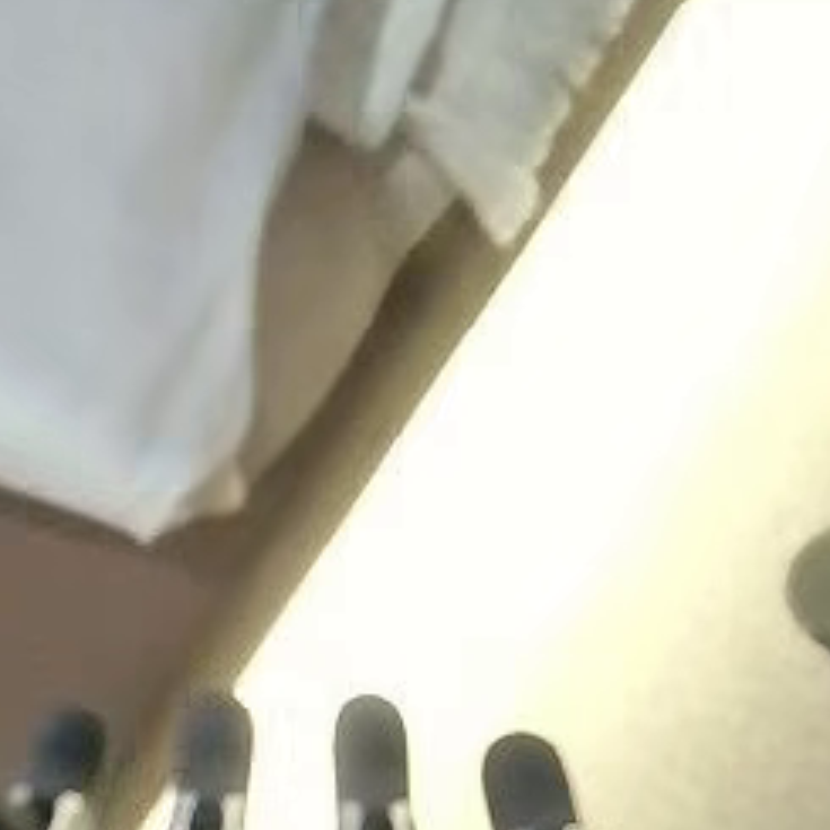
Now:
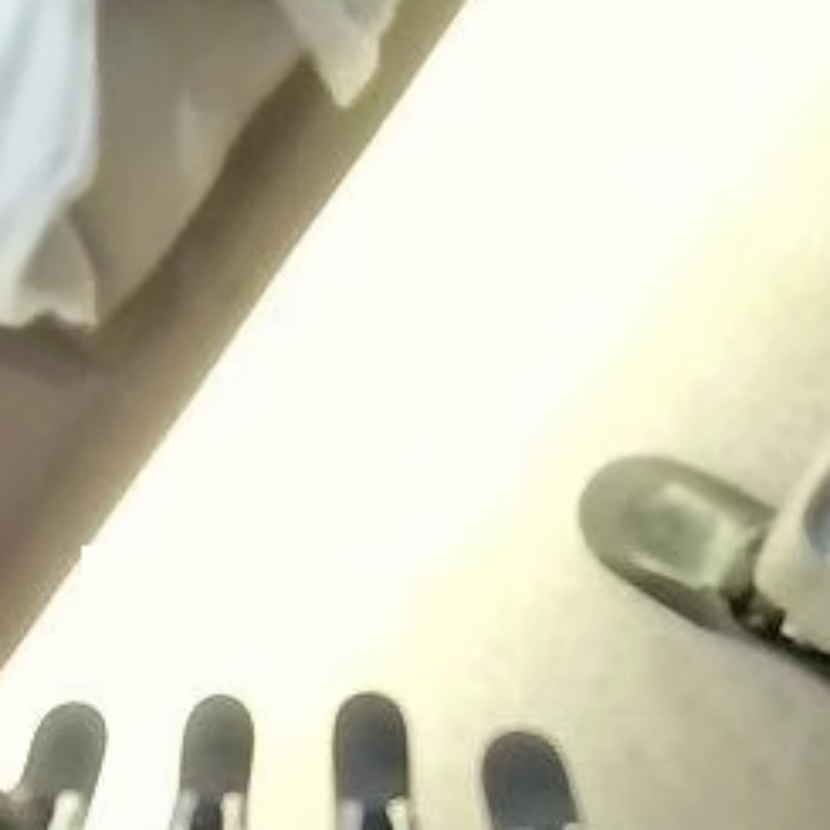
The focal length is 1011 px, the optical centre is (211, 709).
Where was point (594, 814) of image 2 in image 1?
out of view
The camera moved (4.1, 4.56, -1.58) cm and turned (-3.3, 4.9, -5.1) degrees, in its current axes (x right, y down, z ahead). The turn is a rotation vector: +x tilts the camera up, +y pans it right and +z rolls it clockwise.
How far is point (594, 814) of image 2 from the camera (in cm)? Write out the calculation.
Same point in image 1: out of view, so can't triangulate
Depth by eye ≈ 52.5 cm
